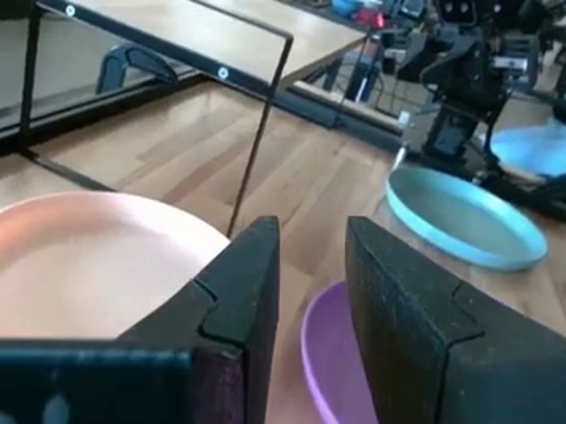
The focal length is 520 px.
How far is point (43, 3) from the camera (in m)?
0.392
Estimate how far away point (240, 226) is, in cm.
45.6
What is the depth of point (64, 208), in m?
0.384
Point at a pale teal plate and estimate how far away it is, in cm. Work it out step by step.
Location: (465, 219)
Edge pixels: (388, 182), (540, 258)
Size in the image = √((540 - 388)² + (258 - 182)²) = 170 px
Physical size ≈ 18.0 cm
Depth = focal length × physical size / size in the image = 520 × 18.0 / 170 = 55.1 cm
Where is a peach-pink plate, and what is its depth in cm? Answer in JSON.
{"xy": [72, 264], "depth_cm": 34.9}
